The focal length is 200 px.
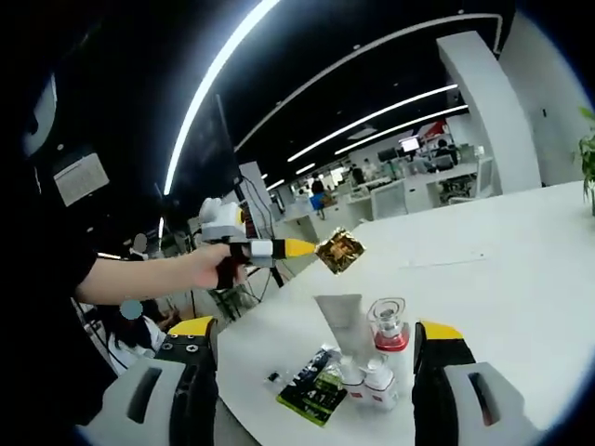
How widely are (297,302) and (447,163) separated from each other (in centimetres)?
359.8

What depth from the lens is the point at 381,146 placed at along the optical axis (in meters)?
5.09

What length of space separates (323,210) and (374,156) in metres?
3.31

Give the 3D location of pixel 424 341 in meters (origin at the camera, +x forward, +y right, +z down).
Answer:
(0.070, 0.054, 0.052)

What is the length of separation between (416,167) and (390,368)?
3.67m

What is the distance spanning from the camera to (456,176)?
1.71 meters

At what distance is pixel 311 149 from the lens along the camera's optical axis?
5.30m

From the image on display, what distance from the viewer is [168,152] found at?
2573 millimetres

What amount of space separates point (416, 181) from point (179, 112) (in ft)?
11.08

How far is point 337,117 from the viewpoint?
4.10m

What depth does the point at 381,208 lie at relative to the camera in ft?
5.97

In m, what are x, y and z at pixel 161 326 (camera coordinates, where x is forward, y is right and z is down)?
(1.115, -1.203, 0.773)

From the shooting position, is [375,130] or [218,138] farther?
[375,130]

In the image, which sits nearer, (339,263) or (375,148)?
(339,263)

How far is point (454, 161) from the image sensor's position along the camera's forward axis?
9.391 feet

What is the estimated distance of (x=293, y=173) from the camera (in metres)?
5.46

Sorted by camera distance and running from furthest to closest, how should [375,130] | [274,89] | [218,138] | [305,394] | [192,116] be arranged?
[375,130]
[274,89]
[192,116]
[218,138]
[305,394]

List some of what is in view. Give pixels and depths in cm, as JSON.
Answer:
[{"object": "tube", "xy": [341, 321], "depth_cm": 20.9}, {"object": "dark packet", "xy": [312, 386], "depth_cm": 26.5}]
